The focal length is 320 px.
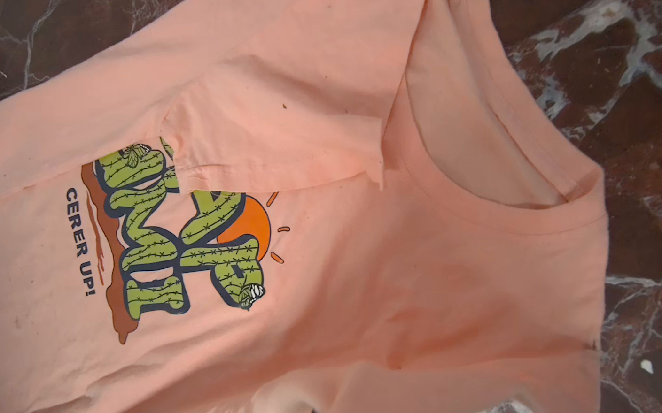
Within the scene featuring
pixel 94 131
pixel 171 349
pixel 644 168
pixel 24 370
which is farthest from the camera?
pixel 24 370

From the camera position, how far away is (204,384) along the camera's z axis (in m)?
0.272

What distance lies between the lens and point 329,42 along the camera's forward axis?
9.85 inches

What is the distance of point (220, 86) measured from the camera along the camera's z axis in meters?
0.276

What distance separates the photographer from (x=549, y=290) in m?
0.196

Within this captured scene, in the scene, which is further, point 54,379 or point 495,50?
point 54,379

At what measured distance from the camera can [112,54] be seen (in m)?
0.315

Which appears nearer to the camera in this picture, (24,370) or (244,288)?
(244,288)

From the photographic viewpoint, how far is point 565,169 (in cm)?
19.6

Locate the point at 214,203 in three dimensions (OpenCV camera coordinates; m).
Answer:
(-0.101, -0.001, 0.276)

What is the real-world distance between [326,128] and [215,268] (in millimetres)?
149

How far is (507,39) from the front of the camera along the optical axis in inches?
8.44

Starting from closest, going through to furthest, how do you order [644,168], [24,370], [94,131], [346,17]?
[644,168] → [346,17] → [94,131] → [24,370]

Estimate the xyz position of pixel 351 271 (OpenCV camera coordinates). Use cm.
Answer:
(1.5, 4.7, 23.7)

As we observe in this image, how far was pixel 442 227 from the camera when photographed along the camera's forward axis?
0.719 ft

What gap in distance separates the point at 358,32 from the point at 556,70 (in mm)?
133

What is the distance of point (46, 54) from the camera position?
0.348 m

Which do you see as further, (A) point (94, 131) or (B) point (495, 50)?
(A) point (94, 131)

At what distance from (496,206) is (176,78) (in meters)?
0.280

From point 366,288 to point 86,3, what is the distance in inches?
14.94

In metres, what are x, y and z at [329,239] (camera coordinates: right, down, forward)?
(-0.001, 0.025, 0.243)

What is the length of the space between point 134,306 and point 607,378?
371 millimetres

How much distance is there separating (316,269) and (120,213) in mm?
204
